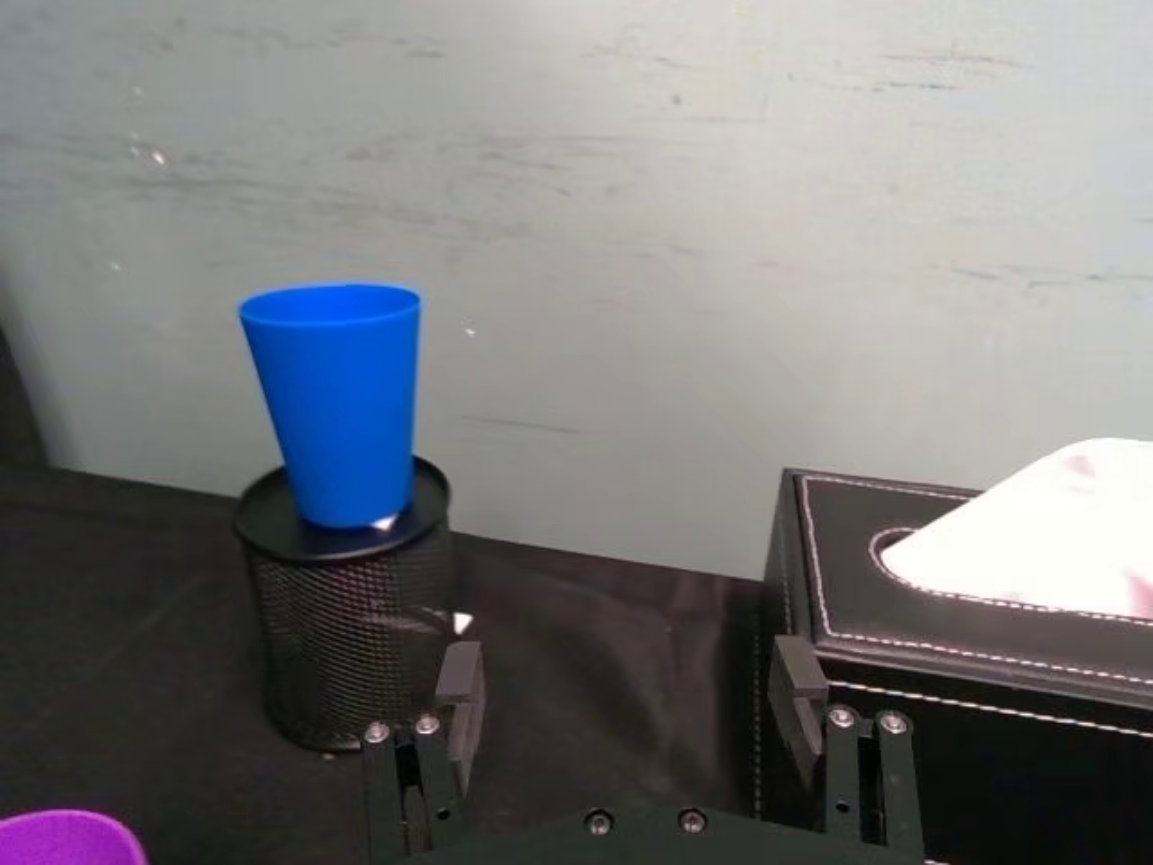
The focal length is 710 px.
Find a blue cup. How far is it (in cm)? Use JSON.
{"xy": [337, 402], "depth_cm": 24.0}
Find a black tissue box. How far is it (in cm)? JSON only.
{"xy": [973, 613], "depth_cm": 24.0}
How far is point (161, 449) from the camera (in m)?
0.848
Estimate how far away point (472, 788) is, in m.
0.276
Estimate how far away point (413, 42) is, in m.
0.582
